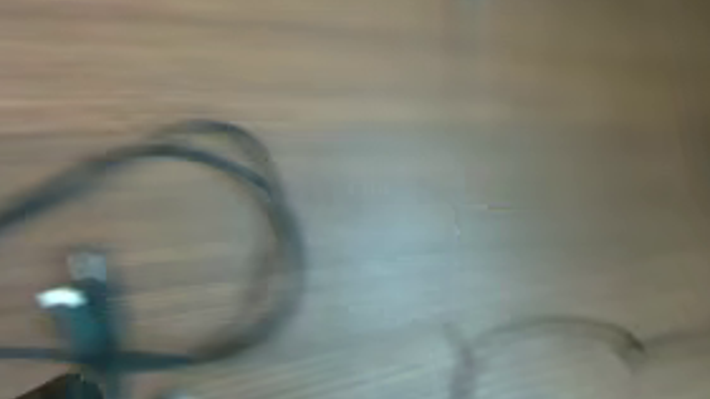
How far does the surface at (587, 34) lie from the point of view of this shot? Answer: 0.59 metres.
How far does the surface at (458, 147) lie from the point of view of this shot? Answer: 0.52 metres.
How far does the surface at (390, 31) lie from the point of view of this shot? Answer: 0.50 metres.
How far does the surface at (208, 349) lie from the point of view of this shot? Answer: 0.43 metres.
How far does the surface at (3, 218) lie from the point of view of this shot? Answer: 0.38 metres.
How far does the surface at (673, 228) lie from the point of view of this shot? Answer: 0.64 metres.
